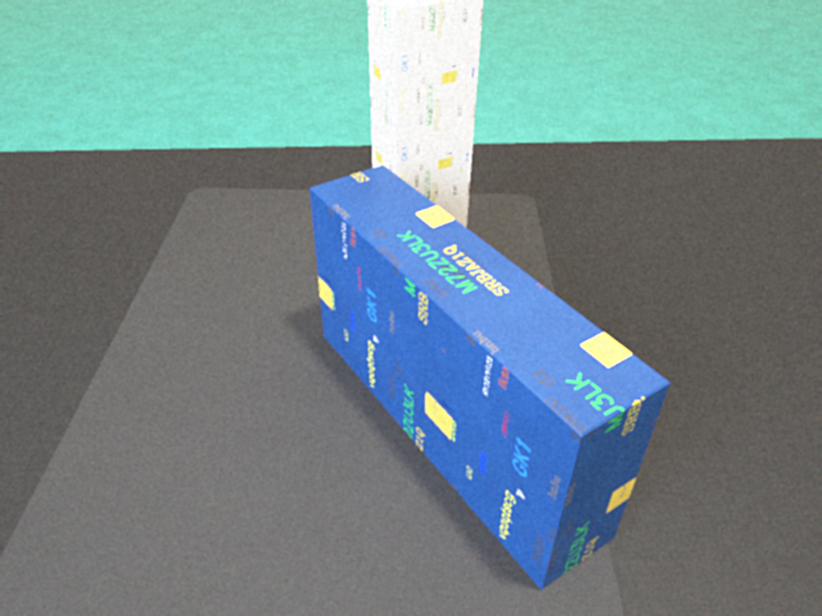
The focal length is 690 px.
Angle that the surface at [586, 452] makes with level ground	90 degrees
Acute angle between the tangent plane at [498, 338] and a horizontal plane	0 degrees
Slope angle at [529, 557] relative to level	90 degrees
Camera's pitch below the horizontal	40 degrees
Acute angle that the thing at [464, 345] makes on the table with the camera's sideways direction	56 degrees
